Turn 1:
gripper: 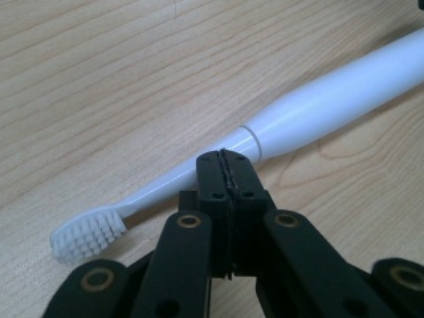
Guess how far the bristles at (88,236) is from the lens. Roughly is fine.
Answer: 82 mm
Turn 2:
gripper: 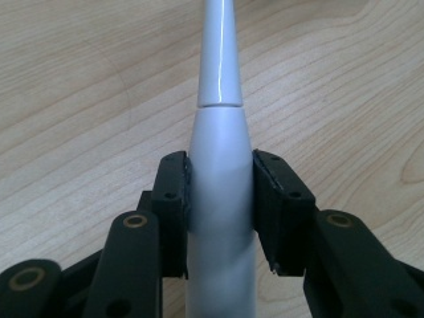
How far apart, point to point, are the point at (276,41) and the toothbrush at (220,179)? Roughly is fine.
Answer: 111 mm
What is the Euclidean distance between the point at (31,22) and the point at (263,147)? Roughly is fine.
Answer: 140 mm
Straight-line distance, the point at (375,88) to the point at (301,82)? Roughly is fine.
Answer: 45 mm
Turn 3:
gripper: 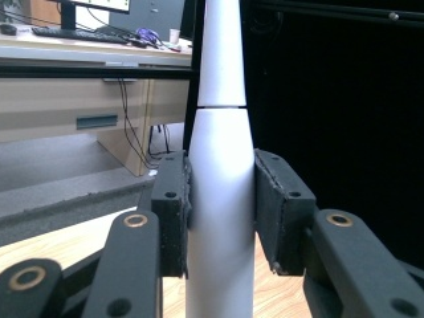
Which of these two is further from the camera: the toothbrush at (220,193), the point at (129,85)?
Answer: The point at (129,85)
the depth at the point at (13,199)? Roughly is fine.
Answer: 1302 mm
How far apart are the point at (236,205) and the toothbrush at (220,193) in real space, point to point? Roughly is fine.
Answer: 7 mm
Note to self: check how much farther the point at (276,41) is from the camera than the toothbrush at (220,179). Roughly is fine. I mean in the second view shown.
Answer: 76 mm
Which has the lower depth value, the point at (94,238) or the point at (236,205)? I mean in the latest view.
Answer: The point at (236,205)
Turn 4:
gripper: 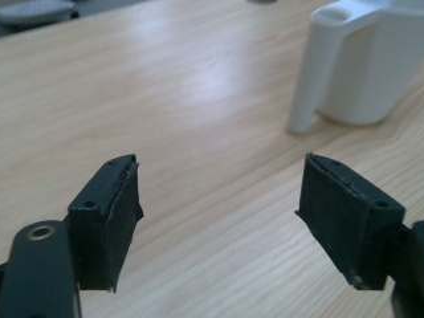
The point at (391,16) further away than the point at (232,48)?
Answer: No
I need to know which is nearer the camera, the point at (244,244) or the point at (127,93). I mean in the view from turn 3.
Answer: The point at (244,244)
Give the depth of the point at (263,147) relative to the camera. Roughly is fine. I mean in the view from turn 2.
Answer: 152 mm
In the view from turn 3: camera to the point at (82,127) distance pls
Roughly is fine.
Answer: 1355 mm
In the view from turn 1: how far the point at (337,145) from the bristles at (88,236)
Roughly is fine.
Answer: 117 mm
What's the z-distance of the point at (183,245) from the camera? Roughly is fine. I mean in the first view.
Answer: 63 mm
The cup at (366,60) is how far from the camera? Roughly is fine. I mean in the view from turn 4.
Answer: 214 mm
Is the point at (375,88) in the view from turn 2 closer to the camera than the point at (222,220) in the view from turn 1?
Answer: No
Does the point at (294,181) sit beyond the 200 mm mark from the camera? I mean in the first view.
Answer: No
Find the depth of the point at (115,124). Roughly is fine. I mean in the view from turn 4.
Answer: 250 mm
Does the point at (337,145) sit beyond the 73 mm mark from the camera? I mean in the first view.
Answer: Yes
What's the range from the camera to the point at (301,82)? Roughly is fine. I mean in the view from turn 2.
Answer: 165 mm
